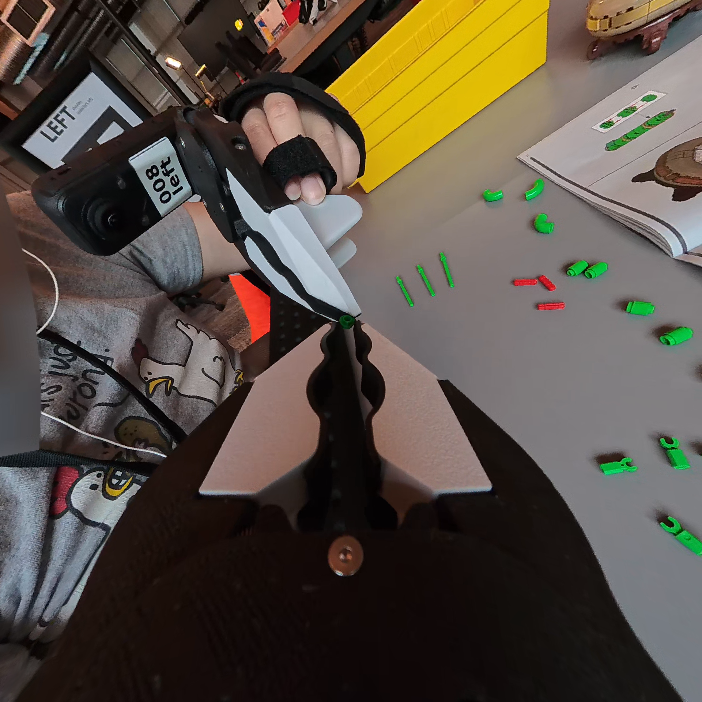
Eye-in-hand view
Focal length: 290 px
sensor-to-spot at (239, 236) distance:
20.5 cm.
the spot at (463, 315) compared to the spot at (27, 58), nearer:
The spot at (463, 315).
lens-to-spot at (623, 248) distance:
20.8 cm.
